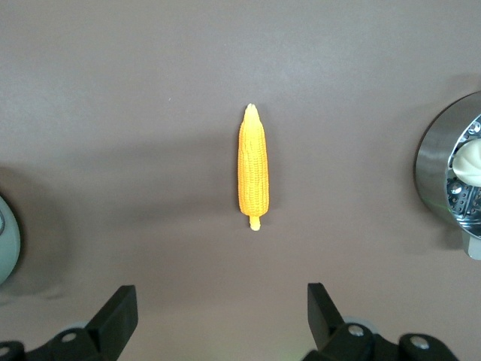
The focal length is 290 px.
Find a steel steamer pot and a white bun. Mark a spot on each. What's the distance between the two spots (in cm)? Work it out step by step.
Steel steamer pot: at (440, 161), depth ≈ 43.8 cm
White bun: at (470, 161), depth ≈ 47.0 cm
Difference across the image ≈ 7.1 cm
Depth difference = 47.0 - 43.8 = 3.2 cm
Straight-line distance = √(difference across the image² + depth difference²) = √(7.1² + 3.2²) = 7.8 cm
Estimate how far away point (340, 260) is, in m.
0.549
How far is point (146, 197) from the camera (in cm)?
51.5
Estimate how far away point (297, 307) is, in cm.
57.6
